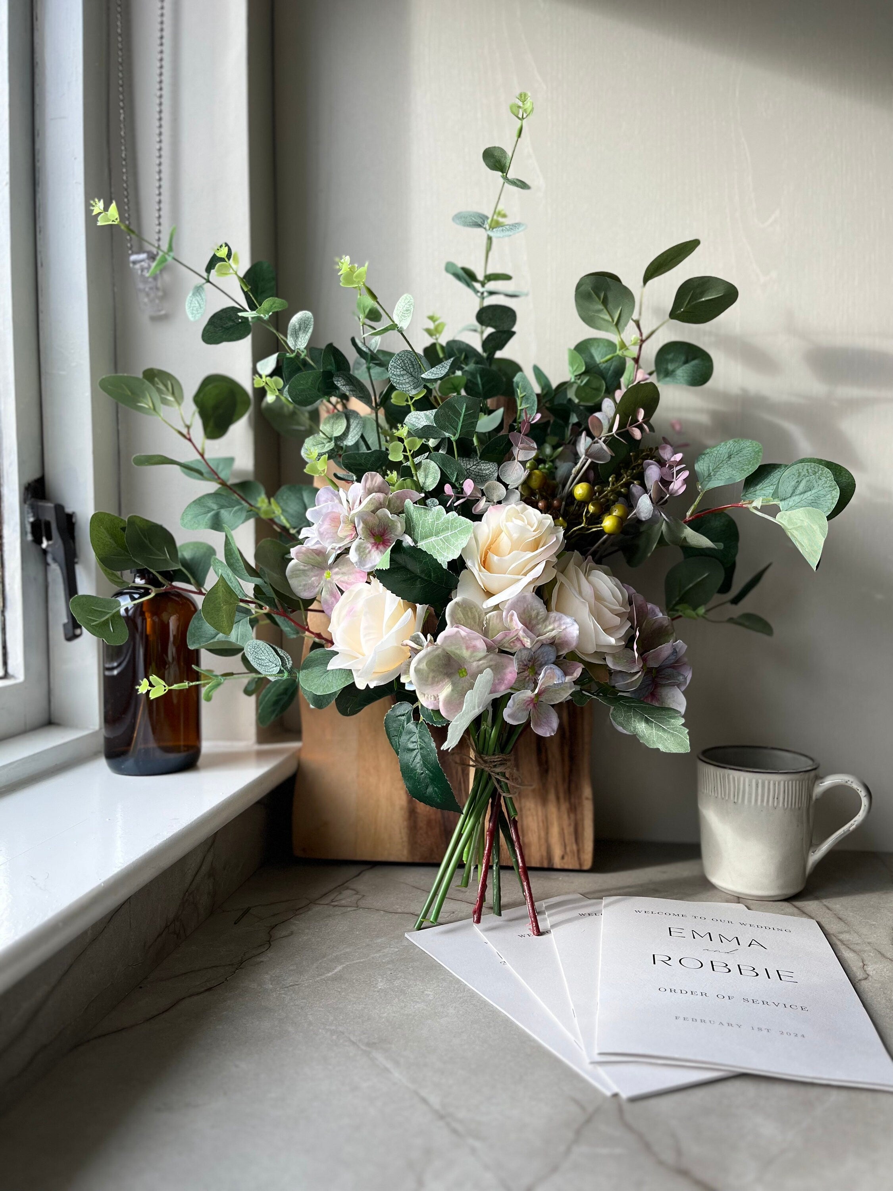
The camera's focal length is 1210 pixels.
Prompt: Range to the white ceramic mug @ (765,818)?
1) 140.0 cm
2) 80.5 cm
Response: 2

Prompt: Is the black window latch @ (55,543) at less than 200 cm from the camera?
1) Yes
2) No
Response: 1

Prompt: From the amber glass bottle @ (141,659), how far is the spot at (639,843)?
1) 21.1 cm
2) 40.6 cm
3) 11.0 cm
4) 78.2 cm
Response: 2

